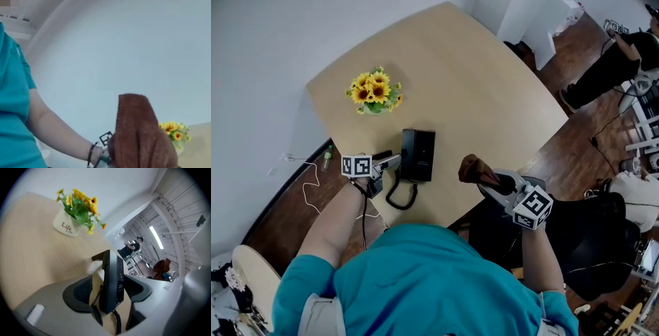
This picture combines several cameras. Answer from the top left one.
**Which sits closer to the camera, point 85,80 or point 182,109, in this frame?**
Point 182,109.

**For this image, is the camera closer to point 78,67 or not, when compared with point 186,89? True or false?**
False.

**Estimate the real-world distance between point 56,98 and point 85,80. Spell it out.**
Sixty-six centimetres.

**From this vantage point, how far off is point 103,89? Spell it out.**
One hundred twenty-seven centimetres.

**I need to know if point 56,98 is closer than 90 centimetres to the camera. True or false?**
False.

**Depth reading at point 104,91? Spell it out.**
One hundred twenty-six centimetres.

